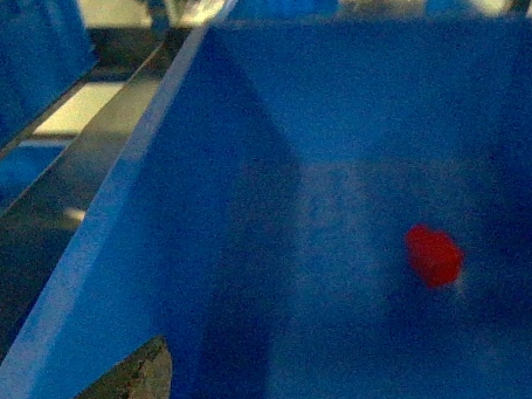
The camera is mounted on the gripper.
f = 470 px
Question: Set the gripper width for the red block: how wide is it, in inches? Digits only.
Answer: 2.5

